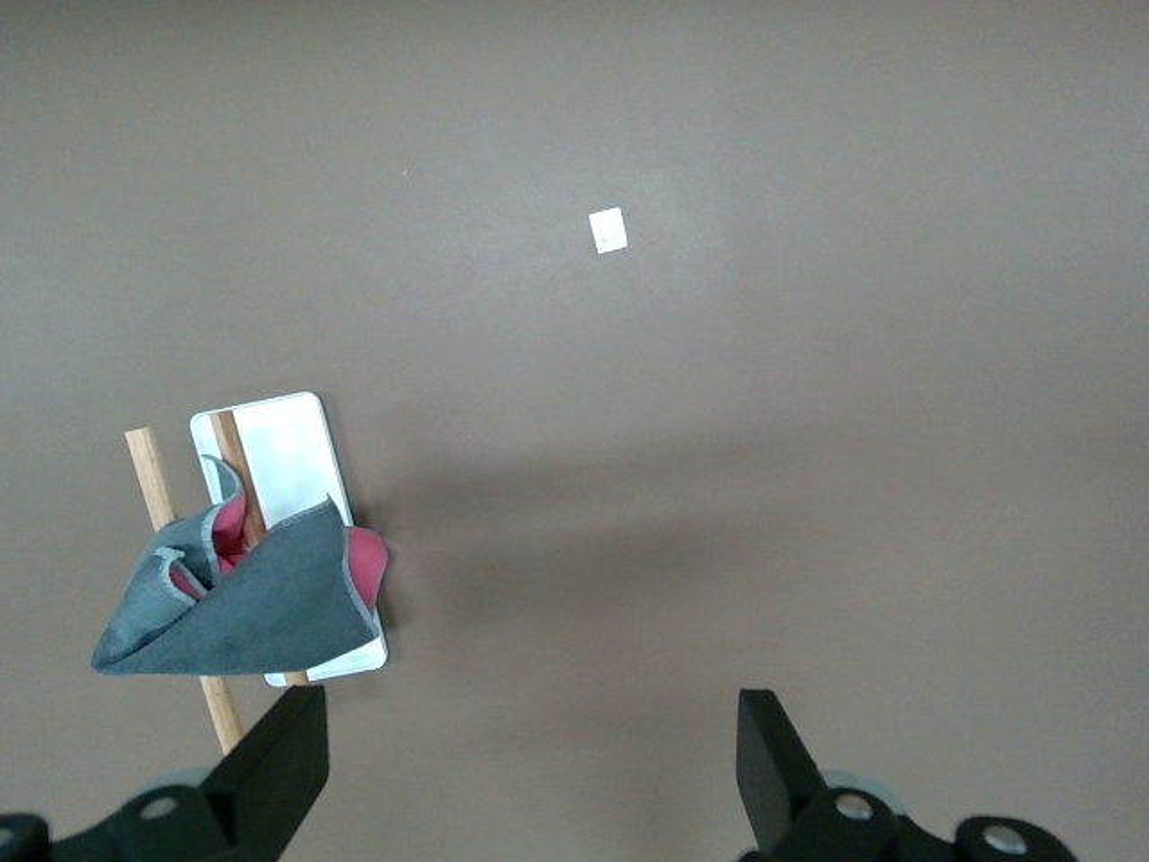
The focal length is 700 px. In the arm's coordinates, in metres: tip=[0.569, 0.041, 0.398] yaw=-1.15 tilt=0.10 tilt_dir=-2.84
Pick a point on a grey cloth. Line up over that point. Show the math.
Grey cloth: pixel (284, 611)
Spot straight below the gripper: (573, 419)
Offset right in the image: about -0.178 m
Offset up in the image: about -0.090 m
Image right, in the arm's axes = (cos(yaw), sin(yaw)) = (cos(-1.15), sin(-1.15)) = (0.408, -0.913)
Image up, in the arm's axes = (-sin(yaw), cos(yaw)) = (0.913, 0.408)
Move = offset right * image right + offset up * image up = -0.178 * (0.408, -0.913) + (-0.090) * (0.913, 0.408) = (-0.155, 0.126) m
New position = tip + move = (0.569, 0.041) + (-0.155, 0.126) = (0.414, 0.167) m
Distance to move = sqrt((-0.155)^2 + 0.126^2) = 0.200 m
Lined up to begin with (within 0.02 m)? 0.200 >= 0.02, so no
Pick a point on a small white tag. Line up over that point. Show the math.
Small white tag: pixel (607, 228)
Spot straight below the gripper: (573, 419)
Offset right in the image: about 0.031 m
Offset up in the image: about 0.149 m
Image right, in the arm's axes = (cos(yaw), sin(yaw)) = (cos(-1.15), sin(-1.15)) = (0.408, -0.913)
Image up, in the arm's axes = (-sin(yaw), cos(yaw)) = (0.913, 0.408)
Move = offset right * image right + offset up * image up = 0.031 * (0.408, -0.913) + 0.149 * (0.913, 0.408) = (0.149, 0.032) m
New position = tip + move = (0.569, 0.041) + (0.149, 0.032) = (0.718, 0.073) m
Distance to move = sqrt(0.149^2 + 0.032^2) = 0.152 m
Lined up to begin with (within 0.02 m)? 0.152 >= 0.02, so no
